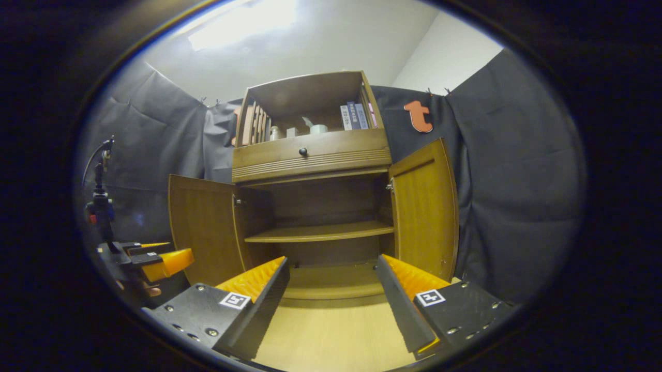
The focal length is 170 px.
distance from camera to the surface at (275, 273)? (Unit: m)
~0.101 meters
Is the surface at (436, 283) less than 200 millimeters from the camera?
yes
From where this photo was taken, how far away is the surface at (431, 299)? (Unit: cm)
~5.4 centimeters
